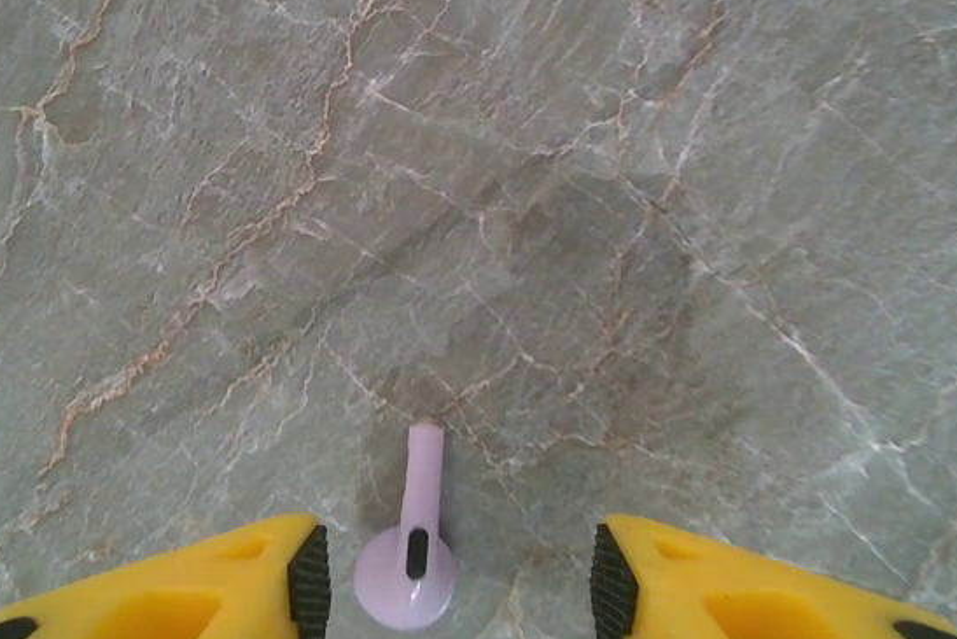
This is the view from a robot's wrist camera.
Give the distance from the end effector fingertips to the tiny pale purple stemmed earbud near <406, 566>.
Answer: 17 millimeters
